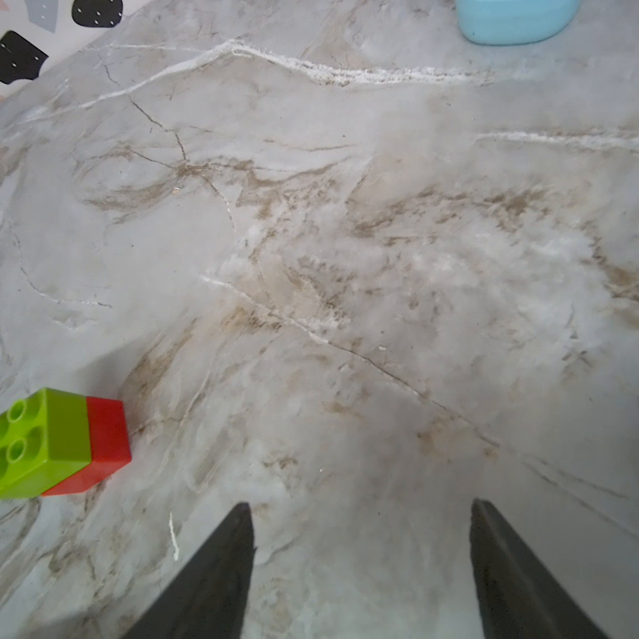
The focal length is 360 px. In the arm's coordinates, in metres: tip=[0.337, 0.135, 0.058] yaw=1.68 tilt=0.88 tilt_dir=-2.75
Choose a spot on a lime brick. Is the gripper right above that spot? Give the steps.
Lime brick: pixel (35, 440)
Going straight down, the gripper lands at: (402, 506)
Error right in the picture ~ -0.140 m
Error up in the picture ~ 0.020 m
Picture right, in the arm's axes = (cos(yaw), sin(yaw)) = (cos(1.68), sin(1.68)) = (-0.109, 0.994)
Picture up, in the arm's axes = (-sin(yaw), cos(yaw)) = (-0.994, -0.109)
Move = error right * picture right + error up * picture up = -0.140 * (-0.109, 0.994) + 0.020 * (-0.994, -0.109) = (-0.005, -0.141) m
Target = tip + move = (0.337, 0.135) + (-0.005, -0.141) = (0.332, -0.006) m
Length of the move = sqrt((-0.005)**2 + (-0.141)**2) = 0.141 m
Lined up (within 0.02 m)? 0.141 >= 0.02, so no
